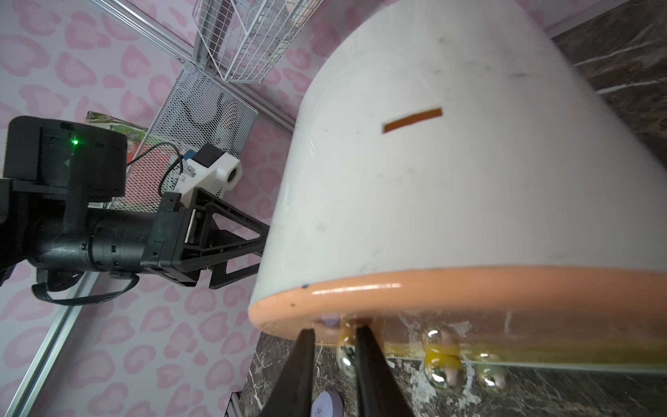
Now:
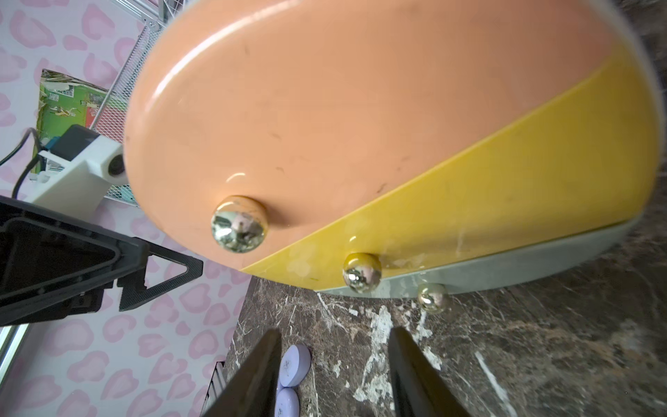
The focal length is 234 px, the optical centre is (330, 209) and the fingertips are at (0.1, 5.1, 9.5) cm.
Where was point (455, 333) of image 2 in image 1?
[506, 405]
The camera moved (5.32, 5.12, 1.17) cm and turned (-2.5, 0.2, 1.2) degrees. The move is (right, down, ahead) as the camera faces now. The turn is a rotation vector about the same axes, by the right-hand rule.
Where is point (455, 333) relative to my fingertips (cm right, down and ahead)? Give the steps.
Match in image 1: (506, 405)
Lens distortion: small, but non-square pixels can throw off triangulation
Depth ≈ 21.3 cm
Right of the camera ≈ 11.4 cm
Down from the camera ≈ 10.6 cm
Offset = (right, down, depth) - fingertips = (11.4, 10.6, 21.3) - (0.1, 5.1, 9.5) = (11.3, 5.5, 11.8) cm
If I closed now, would that point be between the fingertips? no
